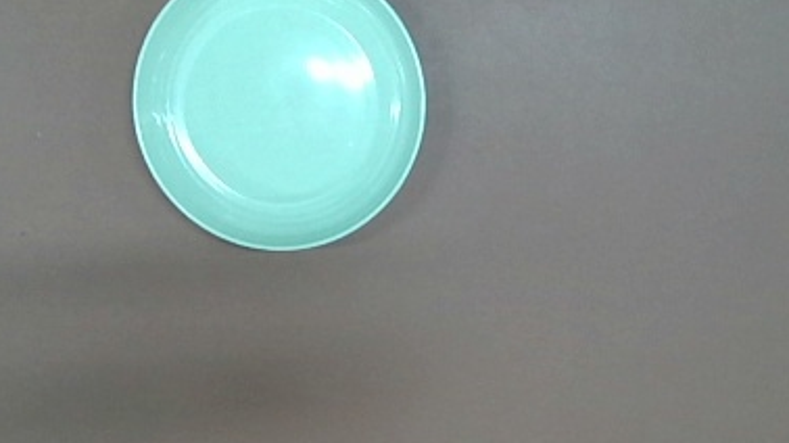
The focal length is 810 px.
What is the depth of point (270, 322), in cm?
59.8
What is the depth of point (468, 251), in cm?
58.6
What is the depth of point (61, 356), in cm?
60.4
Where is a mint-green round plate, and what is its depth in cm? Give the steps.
Location: (280, 90)
Opposite edges: (134, 102), (424, 102)
Size in pixels = 424 - 134 = 290 px
Actual size ≈ 19.7 cm
Depth = focal length * actual size / size in pixels = 810 * 19.7 / 290 = 55.0 cm
